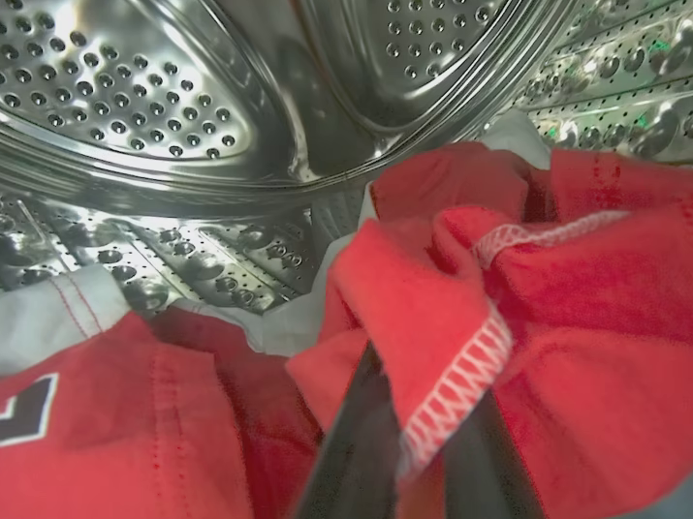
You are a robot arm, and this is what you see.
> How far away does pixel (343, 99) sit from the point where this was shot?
The depth is 0.348m.
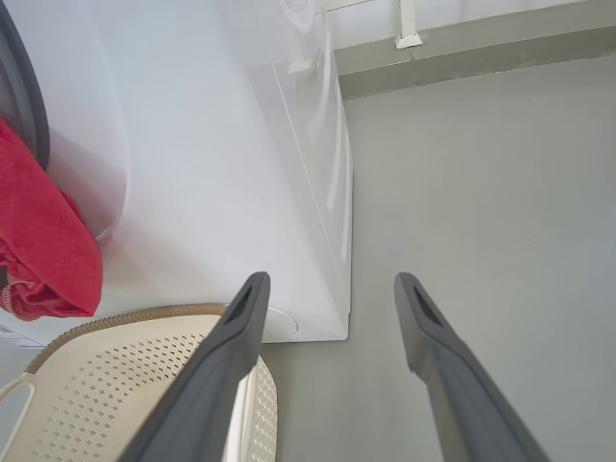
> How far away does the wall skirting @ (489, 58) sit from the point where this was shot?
The depth is 0.857m.
